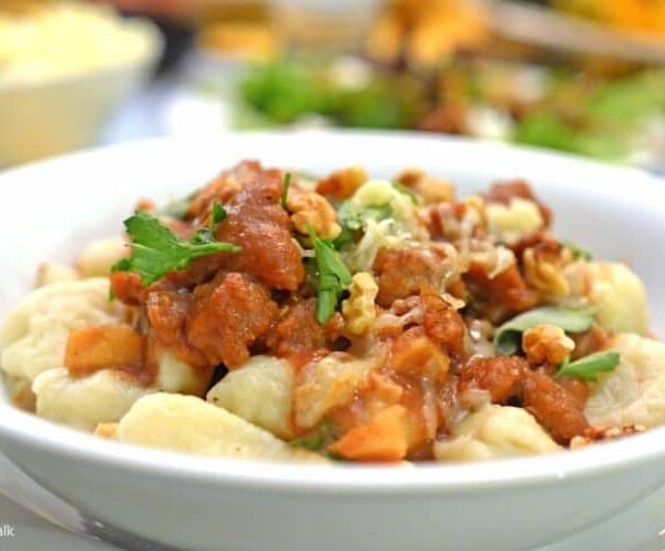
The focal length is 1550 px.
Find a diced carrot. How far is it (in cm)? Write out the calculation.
Position in the image: (376, 438)
Edge pixels: (333, 452), (406, 426)
Size in pixels = sqrt((406 - 333)^2 + (452 - 426)^2) = 77 px
Real size ≈ 1.5 cm
Distance from the camera = focal length * real size / size in pixels = 1550 * 1.5 / 77 = 30.2 cm
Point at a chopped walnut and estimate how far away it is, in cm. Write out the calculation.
Position in the image: (604, 435)
Edge pixels: (571, 441), (644, 427)
Size in pixels = sqrt((644 - 571)^2 + (441 - 427)^2) = 74 px
Real size ≈ 1.5 cm
Distance from the camera = focal length * real size / size in pixels = 1550 * 1.5 / 74 = 31.4 cm
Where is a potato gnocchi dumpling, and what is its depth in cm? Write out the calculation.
Position in the image: (201, 431)
Edge pixels: (125, 416), (323, 458)
Size in pixels = sqrt((323 - 125)^2 + (458 - 416)^2) = 202 px
Real size ≈ 4.1 cm
Distance from the camera = focal length * real size / size in pixels = 1550 * 4.1 / 202 = 31.5 cm
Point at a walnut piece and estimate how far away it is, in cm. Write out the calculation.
Position in the image: (360, 304)
Edge pixels: (355, 334), (366, 272)
Size in pixels = sqrt((366 - 355)^2 + (334 - 272)^2) = 63 px
Real size ≈ 1.4 cm
Distance from the camera = focal length * real size / size in pixels = 1550 * 1.4 / 63 = 34.4 cm
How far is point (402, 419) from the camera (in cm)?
31.4
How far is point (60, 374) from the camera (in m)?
0.346
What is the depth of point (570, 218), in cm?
44.3
